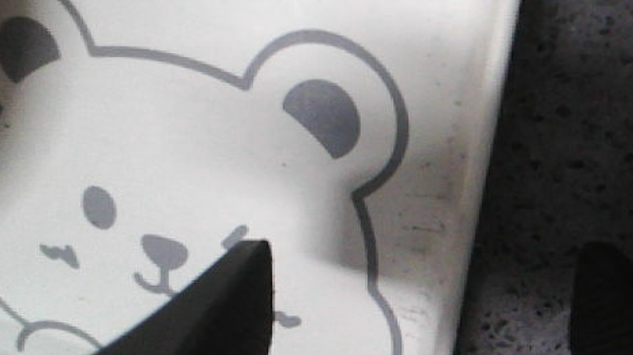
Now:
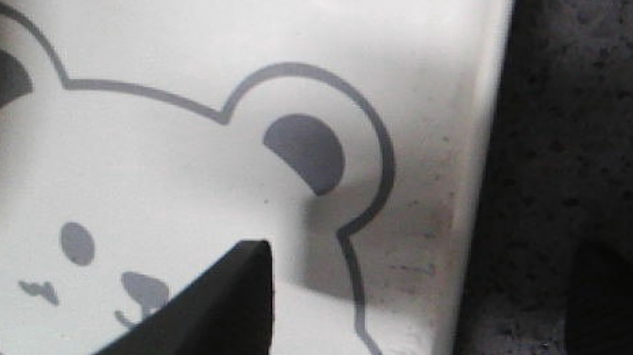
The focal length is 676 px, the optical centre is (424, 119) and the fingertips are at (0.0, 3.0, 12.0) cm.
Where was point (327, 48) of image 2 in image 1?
[346, 16]
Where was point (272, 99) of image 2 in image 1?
[293, 66]
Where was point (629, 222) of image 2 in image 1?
[631, 183]
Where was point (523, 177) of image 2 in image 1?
[531, 140]
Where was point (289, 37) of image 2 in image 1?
[310, 5]
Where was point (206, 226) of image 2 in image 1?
[226, 191]
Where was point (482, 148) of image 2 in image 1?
[493, 116]
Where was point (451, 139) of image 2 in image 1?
[463, 103]
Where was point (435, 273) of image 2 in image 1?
[446, 234]
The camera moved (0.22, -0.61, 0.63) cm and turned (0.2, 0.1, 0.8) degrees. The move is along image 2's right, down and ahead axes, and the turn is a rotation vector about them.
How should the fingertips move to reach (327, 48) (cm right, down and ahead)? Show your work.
In image 1: (346, 16)
Lens distortion: small
With the camera's turn undone = (346, 16) rotated by (-0.2, -0.1, -0.8) degrees = (343, 19)
Parallax in y = 19 - 48 = -29 px
Pixels from centre = 19 - 119 = -100 px
Depth = (focal length × move down - pixels from centre × move ahead) / parallax = (676 × (-0.61) - (-100) × 0.63) / (-29) = (-412.36 - (-63)) / (-29) = -349.36 / (-29) = 12.0 cm
Right of the camera = (x - centre x) × depth / focal length = (327 - 424) × 12.0 / 676 = -1.7 cm
Down from the camera = (y - centre y) × depth / focal length = (48 - 119) × 12.0 / 676 = -1.3 cm
From the fingertips = (right, down, depth) - fingertips = (-1.7, -1.3, 12.0) - (0.0, 3.0, 12.0) = (-1.7, -4.3, 0.0) cm
Would closing now pinch that exact spot? no
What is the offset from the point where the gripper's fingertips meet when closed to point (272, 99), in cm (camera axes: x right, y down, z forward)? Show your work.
In image 1: (293, 66)
Lens distortion: small
With the camera's turn undone = (293, 66) rotated by (-0.2, -0.1, -0.8) degrees = (291, 70)
Parallax in y = 70 - 99 = -29 px
Pixels from centre = 70 - 119 = -49 px
Depth = (focal length × move down - pixels from centre × move ahead) / parallax = (676 × (-0.61) - (-49) × 0.63) / (-29) = (-412.36 - (-30.87)) / (-29) = -381.49 / (-29) = 13.2 cm
Right of the camera = (x - centre x) × depth / focal length = (272 - 424) × 13.2 / 676 = -3.0 cm
Down from the camera = (y - centre y) × depth / focal length = (99 - 119) × 13.2 / 676 = -0.4 cm
From the fingertips = (right, down, depth) - fingertips = (-3.0, -0.4, 13.2) - (0.0, 3.0, 12.0) = (-3.0, -3.4, 1.2) cm
Would closing now pinch that exact spot? no
